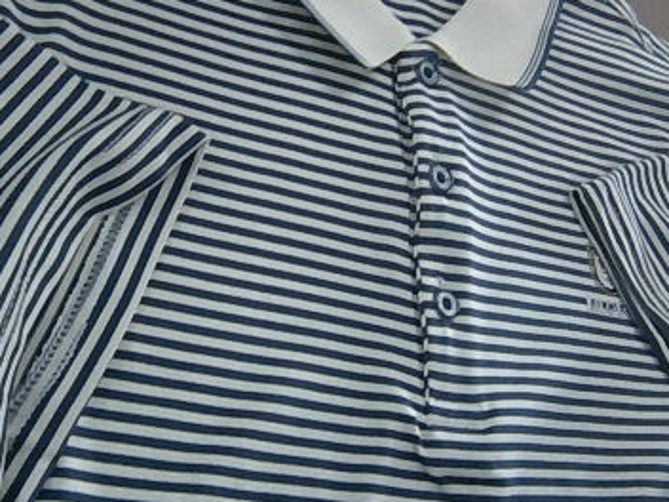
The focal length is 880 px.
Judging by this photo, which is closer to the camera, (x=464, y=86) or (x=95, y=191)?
(x=95, y=191)

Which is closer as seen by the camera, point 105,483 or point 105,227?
point 105,483

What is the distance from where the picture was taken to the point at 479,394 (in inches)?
13.15

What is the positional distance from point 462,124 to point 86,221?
0.171 m

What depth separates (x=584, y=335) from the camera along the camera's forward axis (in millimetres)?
377

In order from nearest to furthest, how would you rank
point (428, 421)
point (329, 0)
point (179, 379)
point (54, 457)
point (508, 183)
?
1. point (54, 457)
2. point (179, 379)
3. point (428, 421)
4. point (329, 0)
5. point (508, 183)

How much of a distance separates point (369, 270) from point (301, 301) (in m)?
0.033

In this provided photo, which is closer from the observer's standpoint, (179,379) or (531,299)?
(179,379)

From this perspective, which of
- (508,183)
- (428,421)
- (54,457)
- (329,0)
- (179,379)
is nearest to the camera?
(54,457)

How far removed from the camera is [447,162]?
35.2 centimetres

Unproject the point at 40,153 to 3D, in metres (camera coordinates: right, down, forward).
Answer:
(-0.090, -0.030, 0.265)

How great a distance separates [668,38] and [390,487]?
31.0cm

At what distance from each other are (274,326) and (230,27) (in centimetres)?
11.6

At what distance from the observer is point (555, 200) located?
0.395 metres

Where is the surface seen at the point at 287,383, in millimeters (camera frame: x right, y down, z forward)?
(-15, 44, 292)

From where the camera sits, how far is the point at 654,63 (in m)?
0.463

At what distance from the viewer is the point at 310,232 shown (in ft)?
1.038

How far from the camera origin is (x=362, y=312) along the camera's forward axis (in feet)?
1.041

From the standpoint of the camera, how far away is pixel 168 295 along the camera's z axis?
0.278 m

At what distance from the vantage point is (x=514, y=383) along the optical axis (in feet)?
1.136

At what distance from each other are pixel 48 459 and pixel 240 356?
0.228ft

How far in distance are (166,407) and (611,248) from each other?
223 mm

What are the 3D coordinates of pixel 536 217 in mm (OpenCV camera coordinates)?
(85, -14, 384)
